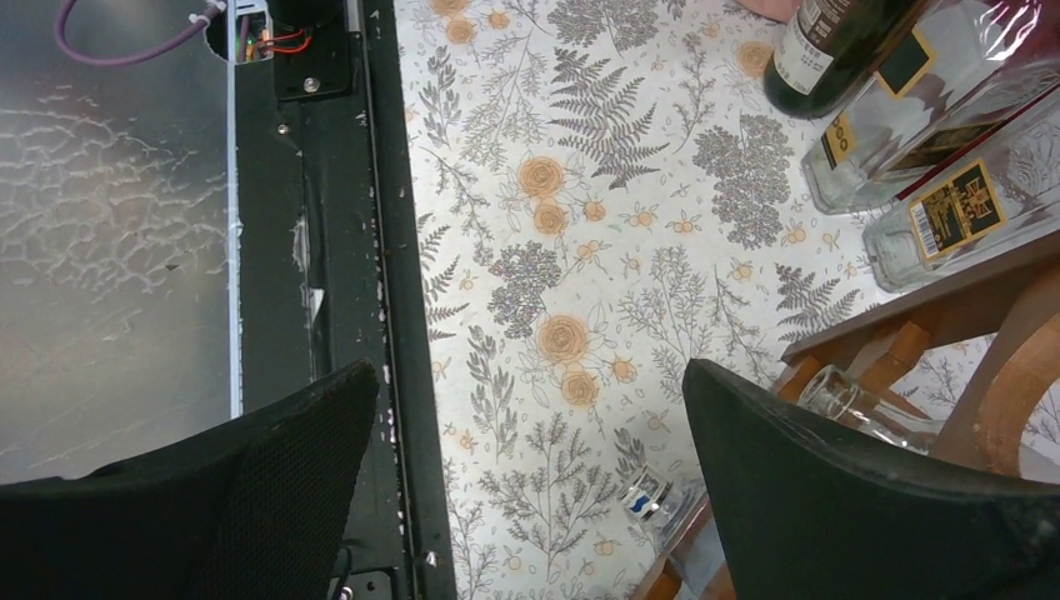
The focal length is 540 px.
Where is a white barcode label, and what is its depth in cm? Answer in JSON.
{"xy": [925, 231], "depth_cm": 38.5}
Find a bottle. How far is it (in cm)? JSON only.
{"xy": [973, 63], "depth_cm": 29.5}
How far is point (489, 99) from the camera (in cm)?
50.2
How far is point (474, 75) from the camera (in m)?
0.509
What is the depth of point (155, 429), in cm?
42.8
